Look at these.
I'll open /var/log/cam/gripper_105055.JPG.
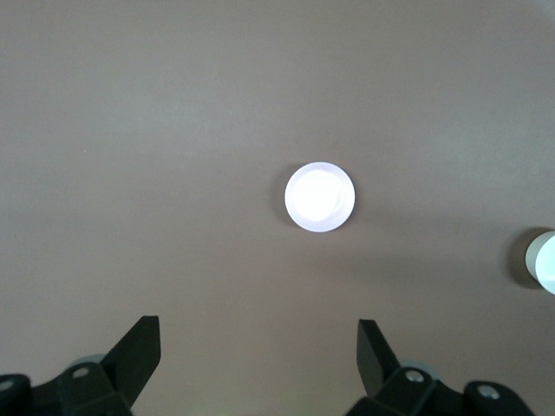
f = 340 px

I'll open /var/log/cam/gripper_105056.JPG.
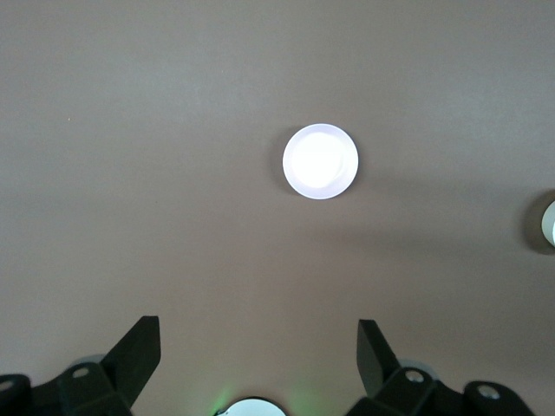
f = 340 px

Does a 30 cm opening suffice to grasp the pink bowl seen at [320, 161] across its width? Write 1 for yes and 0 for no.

1

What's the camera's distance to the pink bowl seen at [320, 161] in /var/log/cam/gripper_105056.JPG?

The camera is 57.9 cm from the pink bowl seen at [320, 161] in /var/log/cam/gripper_105056.JPG.

